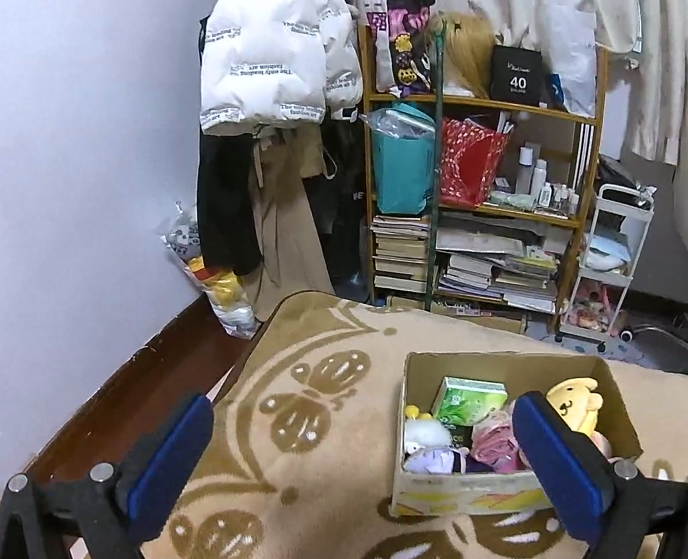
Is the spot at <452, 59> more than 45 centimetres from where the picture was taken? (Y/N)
Y
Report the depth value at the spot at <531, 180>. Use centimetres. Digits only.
97.7
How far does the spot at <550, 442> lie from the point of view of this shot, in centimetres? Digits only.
7.5
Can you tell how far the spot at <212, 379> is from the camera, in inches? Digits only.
44.3
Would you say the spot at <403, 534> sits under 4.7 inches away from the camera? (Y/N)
N
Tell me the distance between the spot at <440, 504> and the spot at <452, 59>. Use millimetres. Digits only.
1026
